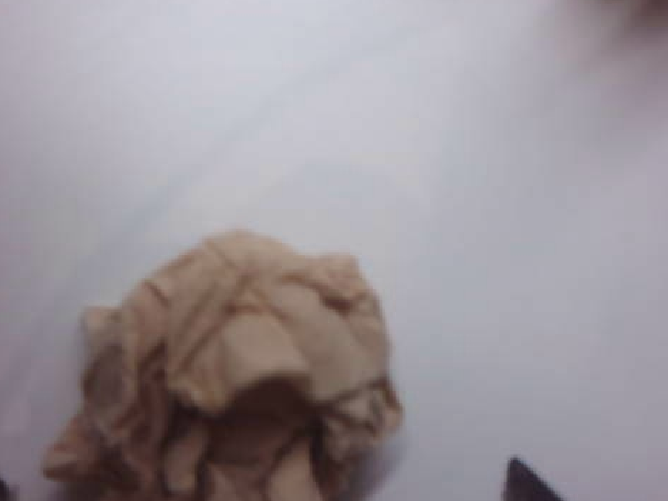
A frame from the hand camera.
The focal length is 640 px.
depth order point (496, 363) vs point (355, 383) - farther	point (496, 363)
depth at point (598, 130) (cm)	15.1
point (405, 195) depth (from camera) (cm)	13.9
point (173, 493) camera range (cm)	10.4
less depth (point (268, 488) vs point (504, 402))	point (268, 488)
